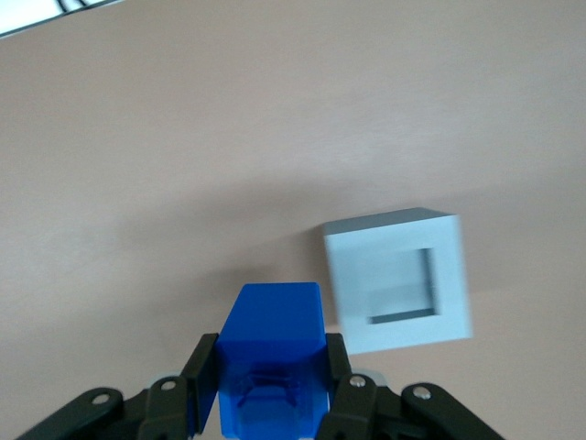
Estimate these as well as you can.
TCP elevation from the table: 18.2 cm.
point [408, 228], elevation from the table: 7.8 cm.
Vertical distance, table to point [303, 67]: 0.0 cm.
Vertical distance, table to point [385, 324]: 7.9 cm.
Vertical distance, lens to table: 33.0 cm.
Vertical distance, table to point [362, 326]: 7.9 cm.
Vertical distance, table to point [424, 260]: 7.5 cm.
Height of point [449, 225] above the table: 7.8 cm.
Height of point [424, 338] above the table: 8.0 cm.
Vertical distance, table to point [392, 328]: 7.9 cm.
